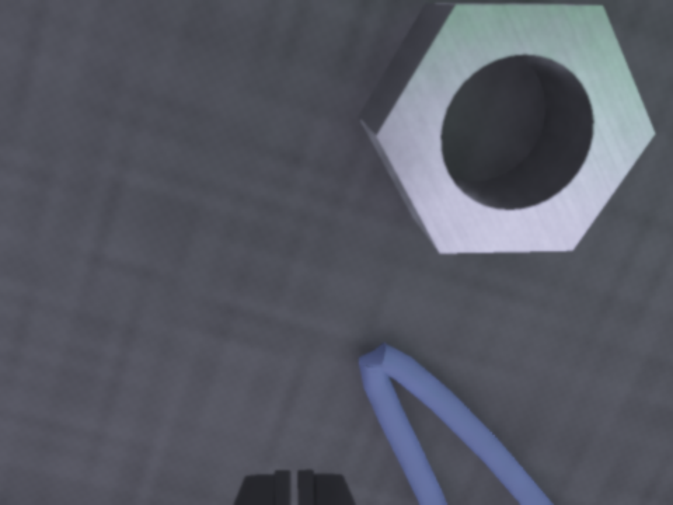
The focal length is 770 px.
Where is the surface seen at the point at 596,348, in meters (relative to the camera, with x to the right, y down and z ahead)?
(0.053, 0.020, 0.158)

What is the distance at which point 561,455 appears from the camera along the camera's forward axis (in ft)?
0.54

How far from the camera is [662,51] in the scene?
0.460ft

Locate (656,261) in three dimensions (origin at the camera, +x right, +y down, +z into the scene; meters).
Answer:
(0.063, 0.002, 0.154)

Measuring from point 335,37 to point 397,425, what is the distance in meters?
0.07

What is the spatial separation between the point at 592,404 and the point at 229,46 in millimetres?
103

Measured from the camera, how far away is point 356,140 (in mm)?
139

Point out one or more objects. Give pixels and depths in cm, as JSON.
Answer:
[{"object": "nut", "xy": [564, 152], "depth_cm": 13.1}]

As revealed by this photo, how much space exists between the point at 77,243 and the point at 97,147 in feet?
0.06

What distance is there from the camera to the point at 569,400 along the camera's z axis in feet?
0.53

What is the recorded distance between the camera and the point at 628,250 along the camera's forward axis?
0.15 m

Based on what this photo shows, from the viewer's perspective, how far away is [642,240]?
15.2 centimetres

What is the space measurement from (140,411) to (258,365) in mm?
25

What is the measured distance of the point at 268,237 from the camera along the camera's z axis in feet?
0.47

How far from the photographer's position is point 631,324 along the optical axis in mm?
158
